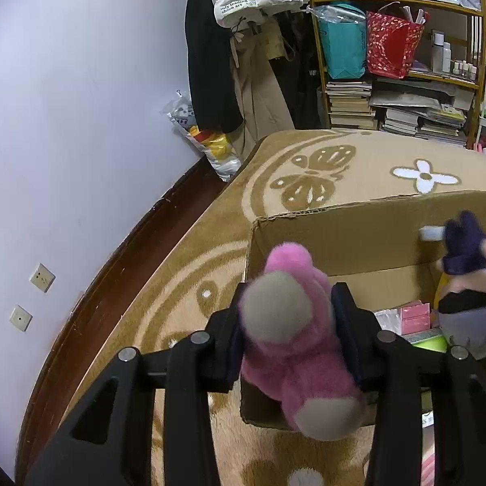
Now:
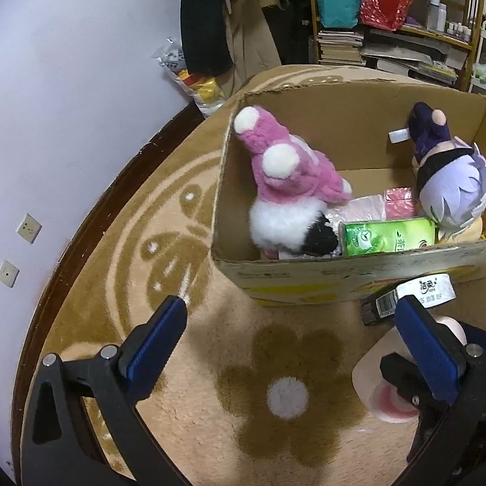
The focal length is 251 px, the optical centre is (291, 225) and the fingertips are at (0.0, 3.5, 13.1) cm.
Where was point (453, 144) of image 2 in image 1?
out of view
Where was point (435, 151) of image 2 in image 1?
[466, 284]
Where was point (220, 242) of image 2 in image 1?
[247, 411]
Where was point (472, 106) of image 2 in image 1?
out of view
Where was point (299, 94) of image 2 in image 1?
[316, 218]
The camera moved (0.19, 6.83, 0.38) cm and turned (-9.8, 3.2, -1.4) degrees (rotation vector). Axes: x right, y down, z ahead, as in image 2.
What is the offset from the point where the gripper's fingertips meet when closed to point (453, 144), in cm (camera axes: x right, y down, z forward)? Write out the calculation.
Match in image 1: out of view, so can't triangulate
Estimated depth ≈ 14.6 cm
Right of the camera ≈ 11.7 cm
Down from the camera ≈ -5.8 cm
From the fingertips = (right, down, depth) − fingertips = (11.7, -5.8, 14.6) − (0.0, 3.5, 13.1) = (11.7, -9.3, 1.5) cm
Between the fingers? no
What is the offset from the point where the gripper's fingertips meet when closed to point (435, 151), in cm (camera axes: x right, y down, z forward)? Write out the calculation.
Match in image 1: (466, 284)
Lens distortion: too large to triangulate
Estimated depth ≈ 15.9 cm
Right of the camera ≈ 10.7 cm
Down from the camera ≈ -5.5 cm
From the fingertips = (right, down, depth) − fingertips = (10.7, -5.5, 15.9) − (0.0, 3.5, 13.1) = (10.7, -9.0, 2.8) cm
Between the fingers? no
